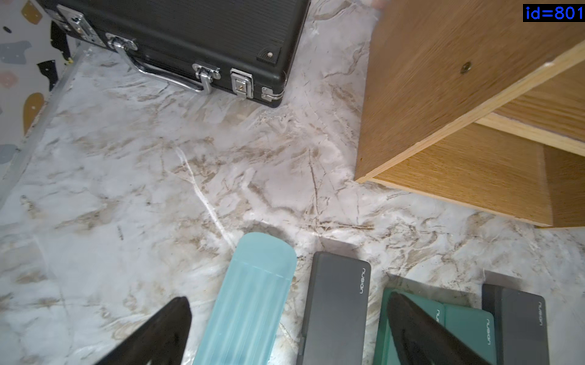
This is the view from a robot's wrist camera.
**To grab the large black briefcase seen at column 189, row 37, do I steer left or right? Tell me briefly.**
I'd say left.

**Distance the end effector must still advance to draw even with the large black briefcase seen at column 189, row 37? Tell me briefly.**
Still 220 mm.

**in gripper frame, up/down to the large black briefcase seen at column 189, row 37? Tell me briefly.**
127 mm up in the wrist view.

